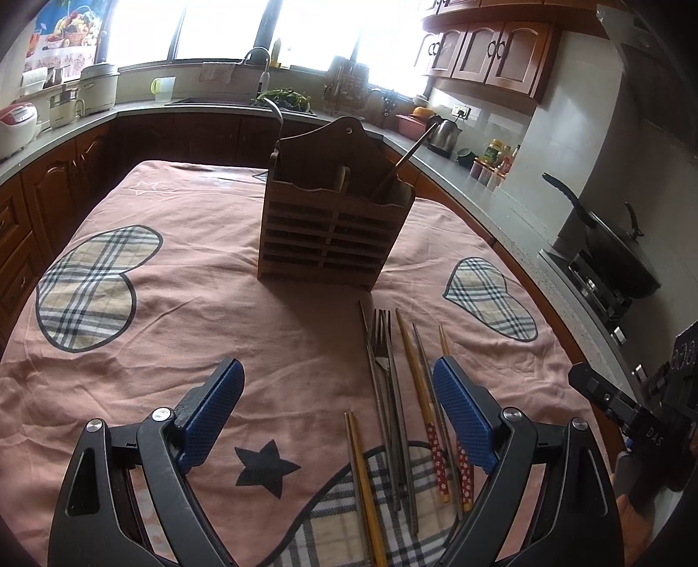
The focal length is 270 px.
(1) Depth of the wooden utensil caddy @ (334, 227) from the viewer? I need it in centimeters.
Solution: 26.6 cm
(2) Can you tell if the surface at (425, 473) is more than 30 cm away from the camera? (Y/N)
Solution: N
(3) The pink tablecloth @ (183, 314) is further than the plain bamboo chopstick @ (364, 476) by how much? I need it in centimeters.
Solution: 6.2 cm
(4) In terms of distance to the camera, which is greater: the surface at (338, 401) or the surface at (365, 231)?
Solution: the surface at (365, 231)
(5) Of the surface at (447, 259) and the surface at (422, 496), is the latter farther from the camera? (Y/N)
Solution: N
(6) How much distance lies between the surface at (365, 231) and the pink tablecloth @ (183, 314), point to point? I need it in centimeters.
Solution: 20.0 cm
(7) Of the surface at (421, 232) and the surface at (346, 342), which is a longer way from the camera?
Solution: the surface at (421, 232)
